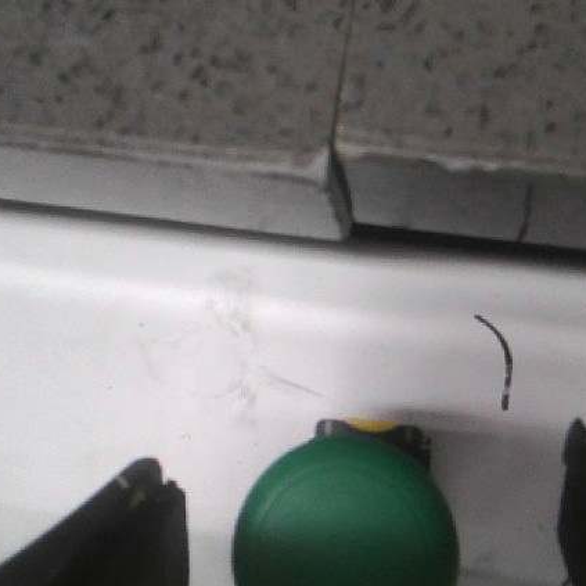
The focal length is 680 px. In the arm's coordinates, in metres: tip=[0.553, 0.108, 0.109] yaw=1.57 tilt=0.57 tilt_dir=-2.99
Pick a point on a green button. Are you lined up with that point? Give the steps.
Green button: pixel (345, 546)
Spot straight below the gripper: (372, 503)
Gap right in the image ≈ -0.005 m
Gap up in the image ≈ -0.007 m
Image right, in the arm's axes = (cos(yaw), sin(yaw)) = (cos(1.57), sin(1.57)) = (0.001, 1.000)
Image up, in the arm's axes = (-sin(yaw), cos(yaw)) = (-1.000, 0.001)
Move = gap right × image right + gap up × image up = -0.005 × (0.001, 1.000) + (-0.007) × (-1.000, 0.001) = (0.007, -0.005) m
New position = tip + move = (0.553, 0.108) + (0.007, -0.005) = (0.560, 0.103) m
Distance to move = √(0.007² + (-0.005)²) = 0.009 m
Lined up (within 0.02 m)? 0.009 < 0.02, so yes
